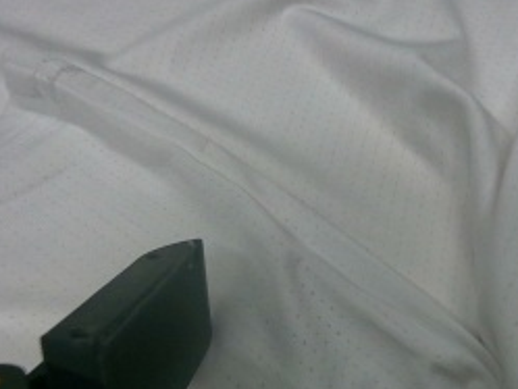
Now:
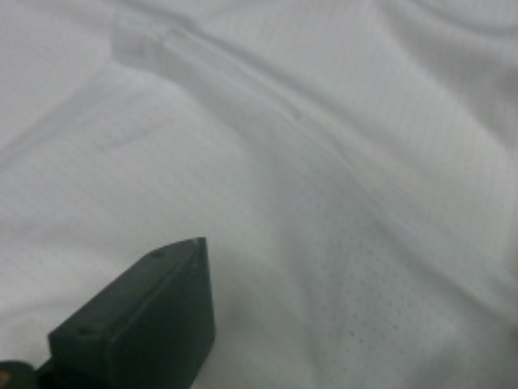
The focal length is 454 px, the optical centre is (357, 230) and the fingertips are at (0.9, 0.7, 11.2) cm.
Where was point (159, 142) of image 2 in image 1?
[62, 187]
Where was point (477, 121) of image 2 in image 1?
[401, 140]
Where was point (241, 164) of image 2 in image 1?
[150, 203]
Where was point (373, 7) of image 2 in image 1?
[290, 25]
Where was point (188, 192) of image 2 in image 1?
[96, 236]
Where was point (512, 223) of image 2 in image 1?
[444, 251]
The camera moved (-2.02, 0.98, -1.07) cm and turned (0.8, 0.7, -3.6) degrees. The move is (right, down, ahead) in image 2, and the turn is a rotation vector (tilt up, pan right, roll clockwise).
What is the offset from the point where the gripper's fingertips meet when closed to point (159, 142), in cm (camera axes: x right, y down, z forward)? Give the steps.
Same point in image 1: (62, 187)
Lens distortion: small
Without the rotation = (62, 187) rotated by (-0.8, -0.7, 3.6) degrees = (58, 174)
Parallax in x = 58 - 159 = -101 px
Pixels from centre = 58 - 357 = -299 px
Depth = (focal length · move right - pixels from centre · move ahead) / parallax = (454 · (-2.02) - (-299) · (-1.07)) / (-101) = (-917.08 - 319.93) / (-101) = -1237.01 / (-101) = 12.2 cm
Right of the camera = (x - centre x) · depth / focal length = (159 - 357) · 12.2 / 454 = -5.3 cm
Down from the camera = (y - centre y) · depth / focal length = (142 - 230) · 12.2 / 454 = -2.4 cm
From the fingertips = (right, down, depth) - fingertips = (-5.3, -2.4, 12.2) - (0.9, 0.7, 11.2) = (-6.2, -3.1, 1.0) cm
Between the fingers? no
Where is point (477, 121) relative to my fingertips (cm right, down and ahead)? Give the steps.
Same point in image 1: (401, 140)
Lens distortion: small
Without the rotation = (401, 140) rotated by (-0.8, -0.7, 3.6) degrees = (401, 149)
Parallax in x = 401 - 477 = -76 px
Pixels from centre = 401 - 357 = 44 px
Depth = (focal length · move right - pixels from centre · move ahead) / parallax = (454 · (-2.02) - 44 · (-1.07)) / (-76) = (-917.08 - (-47.08)) / (-76) = -870 / (-76) = 11.4 cm
Right of the camera = (x - centre x) · depth / focal length = (477 - 357) · 11.4 / 454 = 3.0 cm
Down from the camera = (y - centre y) · depth / focal length = (121 - 230) · 11.4 / 454 = -2.7 cm
From the fingertips = (right, down, depth) - fingertips = (3.0, -2.7, 11.4) - (0.9, 0.7, 11.2) = (2.1, -3.4, 0.2) cm
Between the fingers? no
